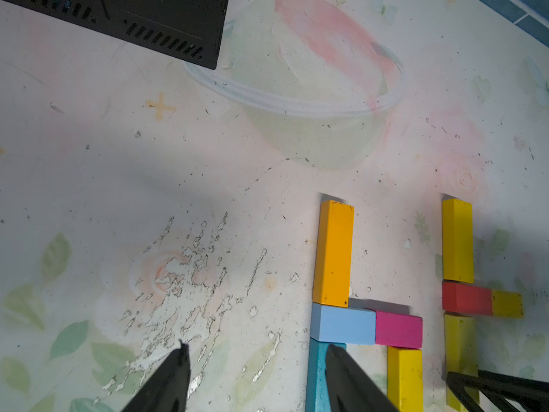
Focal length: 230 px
jaw tips to the yellow long block at (x=331, y=262) forward along the gripper's axis = 4.2 inches
the yellow long block at (x=331, y=262) lateral position vs fingertips = Right by 2.6 inches
forward reach from the fingertips to the long yellow-orange block at (x=457, y=210) = 7.1 inches
remaining gripper advance to the short blue block at (x=348, y=325) = 3.1 inches
the short blue block at (x=348, y=325) lateral offset from the jaws = Right by 3.1 inches
the long yellow-orange block at (x=457, y=210) left or right of hand = Right
